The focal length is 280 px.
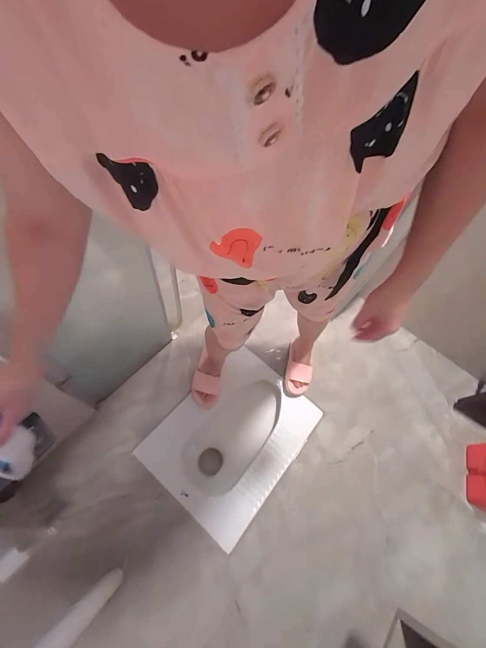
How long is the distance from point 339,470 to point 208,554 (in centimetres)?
51.6

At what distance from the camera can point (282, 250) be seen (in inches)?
11.62

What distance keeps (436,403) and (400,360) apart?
0.21 metres

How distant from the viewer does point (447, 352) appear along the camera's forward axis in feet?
4.22

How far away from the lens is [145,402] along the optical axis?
3.291 feet

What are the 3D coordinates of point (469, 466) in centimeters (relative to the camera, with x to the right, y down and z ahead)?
(85.8, 54.1, 106.0)

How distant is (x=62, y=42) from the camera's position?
0.14 metres

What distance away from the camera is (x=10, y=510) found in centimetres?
73.8

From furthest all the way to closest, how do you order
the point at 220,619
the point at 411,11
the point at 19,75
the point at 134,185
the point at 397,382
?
1. the point at 397,382
2. the point at 220,619
3. the point at 134,185
4. the point at 19,75
5. the point at 411,11

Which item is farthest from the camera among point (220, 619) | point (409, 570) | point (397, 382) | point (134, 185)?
point (397, 382)

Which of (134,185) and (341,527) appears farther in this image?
(341,527)

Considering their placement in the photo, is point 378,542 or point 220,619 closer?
point 220,619

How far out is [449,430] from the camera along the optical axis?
3.666ft

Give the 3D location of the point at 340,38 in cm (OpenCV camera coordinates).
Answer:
(4.6, -13.5, 13.3)

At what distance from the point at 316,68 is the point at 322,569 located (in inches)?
46.89

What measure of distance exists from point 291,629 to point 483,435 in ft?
3.18

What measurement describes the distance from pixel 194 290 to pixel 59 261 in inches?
39.22

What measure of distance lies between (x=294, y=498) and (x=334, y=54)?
111.1 centimetres

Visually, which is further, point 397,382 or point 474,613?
point 397,382

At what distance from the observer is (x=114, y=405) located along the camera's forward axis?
103.7 cm

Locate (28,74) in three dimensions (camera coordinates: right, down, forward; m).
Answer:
(-0.113, -0.131, 0.148)

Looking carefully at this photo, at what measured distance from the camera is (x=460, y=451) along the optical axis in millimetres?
1079

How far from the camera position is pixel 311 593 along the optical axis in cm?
85.0
